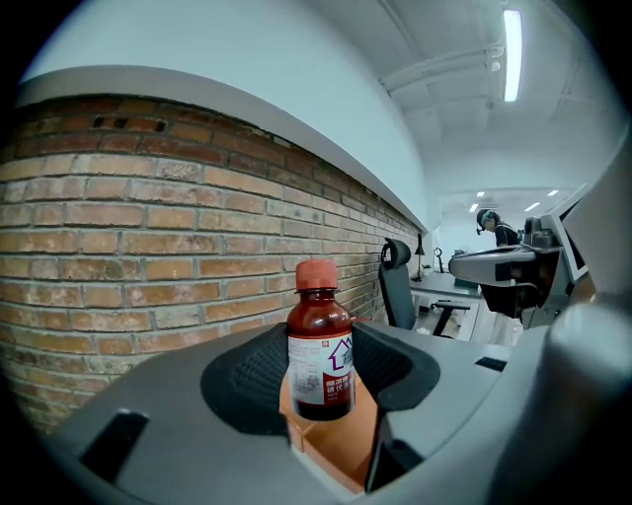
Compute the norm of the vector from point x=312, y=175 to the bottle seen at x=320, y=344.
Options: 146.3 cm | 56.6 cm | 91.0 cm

56.6 cm

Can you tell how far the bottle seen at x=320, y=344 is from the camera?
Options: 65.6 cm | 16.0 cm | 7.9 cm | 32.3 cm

7.9 cm

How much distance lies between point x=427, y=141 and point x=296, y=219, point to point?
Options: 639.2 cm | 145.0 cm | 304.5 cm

304.5 cm

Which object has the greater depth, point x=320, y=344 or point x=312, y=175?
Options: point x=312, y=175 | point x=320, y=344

point x=312, y=175

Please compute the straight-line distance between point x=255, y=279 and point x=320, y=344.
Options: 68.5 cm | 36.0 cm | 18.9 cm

36.0 cm

